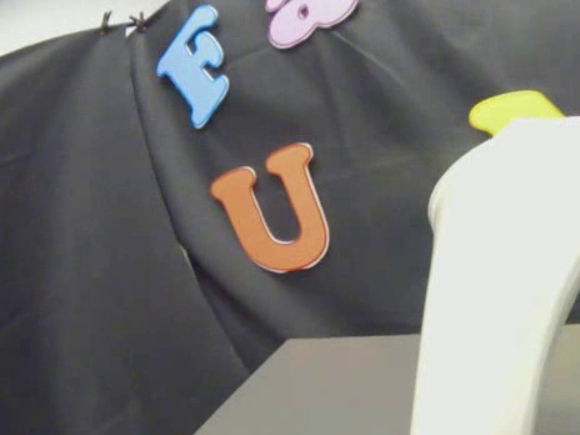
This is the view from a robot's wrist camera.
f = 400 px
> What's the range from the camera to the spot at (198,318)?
Roughly 107.4 centimetres.
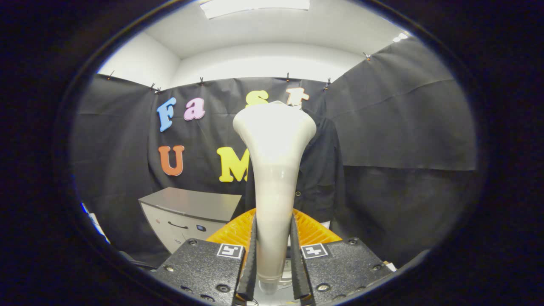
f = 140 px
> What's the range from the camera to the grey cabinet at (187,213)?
Roughly 42.8 centimetres.
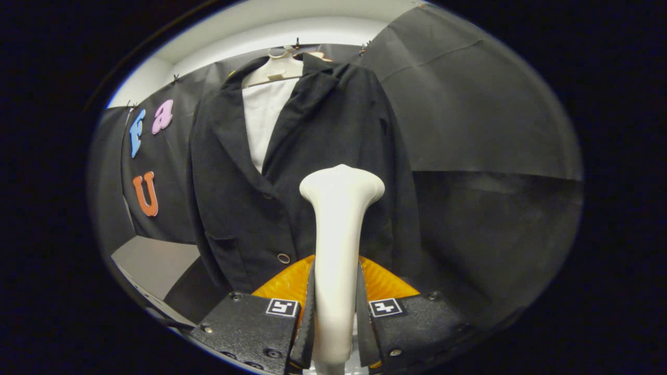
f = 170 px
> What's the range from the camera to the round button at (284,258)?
Roughly 24.4 centimetres.
